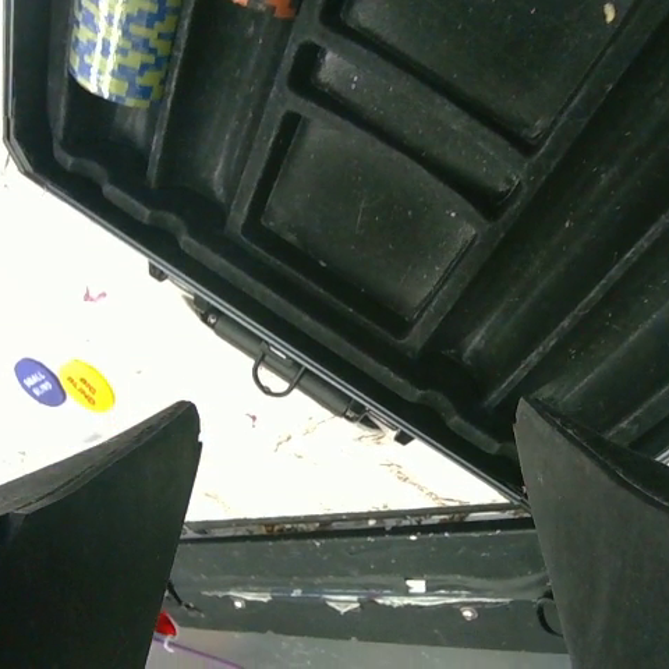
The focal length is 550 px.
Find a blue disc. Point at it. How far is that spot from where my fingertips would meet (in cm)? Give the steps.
Where the fingertips would meet: pixel (357, 410), depth ≈ 14.9 cm
Blue disc: pixel (38, 382), depth ≈ 44.2 cm
Forward = object depth - fingertip depth = 44.2 - 14.9 = 29.3 cm
Right of the fingertips ≈ -27.3 cm
Down from the fingertips ≈ 1.7 cm
Straight-line distance = sqrt(forward^2 + right^2 + down^2) = sqrt(29.3^2 + (-27.3)^2 + 1.7^2) = 40.1 cm
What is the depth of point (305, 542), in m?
0.435
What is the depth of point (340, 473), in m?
0.370
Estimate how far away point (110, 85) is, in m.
0.220
